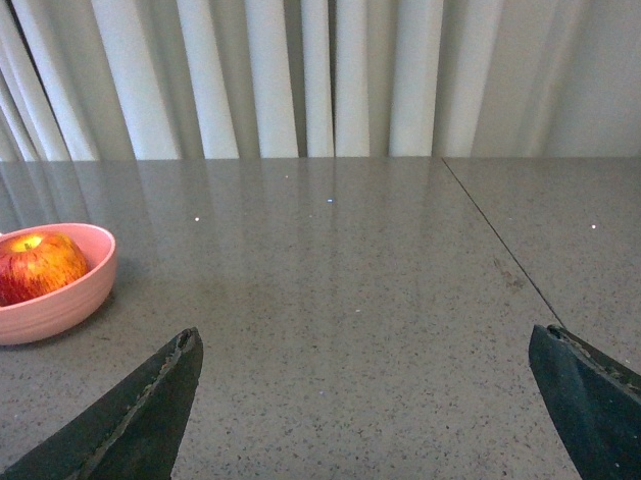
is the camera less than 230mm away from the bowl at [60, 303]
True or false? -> False.
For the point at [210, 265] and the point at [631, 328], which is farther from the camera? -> The point at [210, 265].
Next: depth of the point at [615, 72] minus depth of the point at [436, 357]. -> ~353mm.
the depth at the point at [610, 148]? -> ~724mm.
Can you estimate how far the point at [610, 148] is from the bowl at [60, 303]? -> ~858mm.
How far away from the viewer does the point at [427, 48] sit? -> ~637mm.
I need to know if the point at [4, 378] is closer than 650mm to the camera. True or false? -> True.
